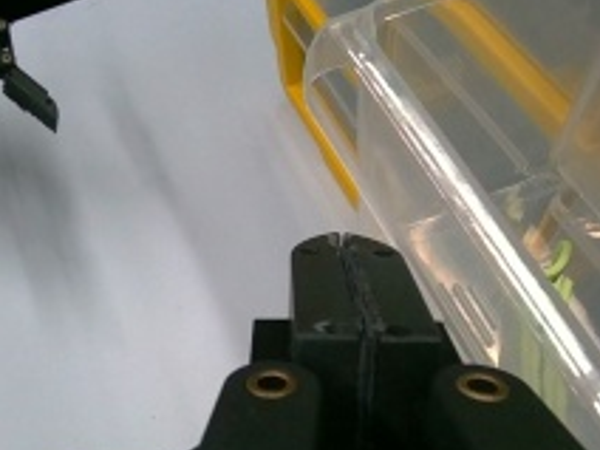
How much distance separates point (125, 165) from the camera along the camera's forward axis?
18.79 inches

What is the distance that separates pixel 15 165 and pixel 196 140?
5.80 inches

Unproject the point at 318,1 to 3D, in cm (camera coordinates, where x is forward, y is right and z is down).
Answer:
(37.4, 1.1, -13.5)

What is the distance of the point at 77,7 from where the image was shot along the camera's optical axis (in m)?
0.580

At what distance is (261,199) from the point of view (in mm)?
452

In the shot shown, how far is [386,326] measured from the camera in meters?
0.083

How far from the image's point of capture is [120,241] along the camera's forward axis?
0.441m

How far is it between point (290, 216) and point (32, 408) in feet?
0.699

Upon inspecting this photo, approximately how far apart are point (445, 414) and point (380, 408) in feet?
0.050

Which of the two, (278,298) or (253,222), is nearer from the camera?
(278,298)

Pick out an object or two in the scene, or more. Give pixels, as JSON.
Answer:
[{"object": "clear drawer", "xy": [584, 182]}]

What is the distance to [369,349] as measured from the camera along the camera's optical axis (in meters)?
0.080

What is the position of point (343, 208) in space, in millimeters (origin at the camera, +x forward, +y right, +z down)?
(443, 31, -12)

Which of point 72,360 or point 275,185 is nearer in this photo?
point 72,360

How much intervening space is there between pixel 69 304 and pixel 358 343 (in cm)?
37.8

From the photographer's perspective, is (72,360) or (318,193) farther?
(318,193)

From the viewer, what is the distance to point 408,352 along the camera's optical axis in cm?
8.0

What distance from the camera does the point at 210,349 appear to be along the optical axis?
39.3 cm
